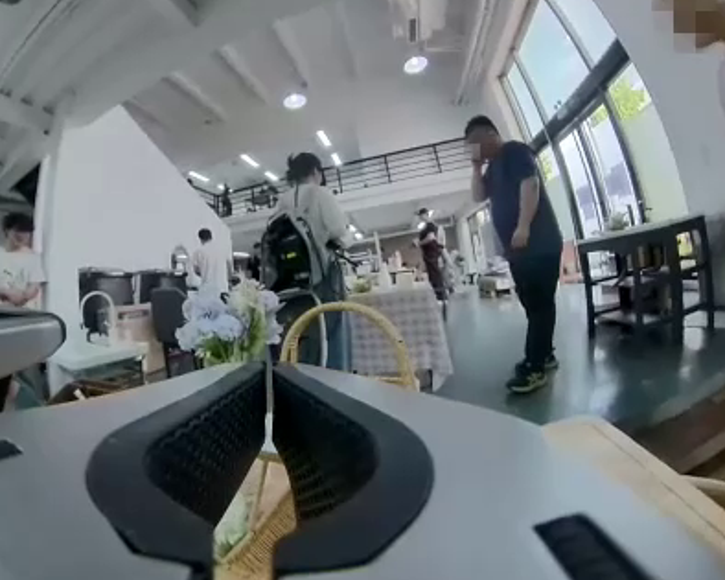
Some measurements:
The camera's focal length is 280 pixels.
What distance separates the spot at (321,109) from the camera?
1. 482 cm
2. 260 cm
-> 1. 482 cm
Tell me how far into the scene the spot at (372,85) sits, measured from the camera.
1. 479 cm
2. 780 cm
3. 294 cm
-> 1. 479 cm
Straight-line distance, the spot at (396,69) to the spot at (300,115)?
1. 212 cm
2. 395 cm
-> 1. 212 cm
From the camera's point of view, is the spot at (396,69) more than 740 cm away?
1. Yes
2. No
-> 2. No
Okay, how far behind the spot at (241,339) does the spot at (21,164) sit?
1. 91 cm
2. 42 cm
-> 1. 91 cm
Tell me the distance from the viewpoint to the spot at (85,148).
1. 150 cm
2. 101 cm
-> 1. 150 cm
How far do you reckon the spot at (321,109) is from the spot at (85,148)?
1. 2147 cm
2. 979 cm
3. 204 cm
4. 446 cm
-> 4. 446 cm
What's the straight distance from the spot at (21,164) over to the spot at (372,85)?
1. 1061 cm
2. 605 cm
3. 1861 cm
-> 2. 605 cm
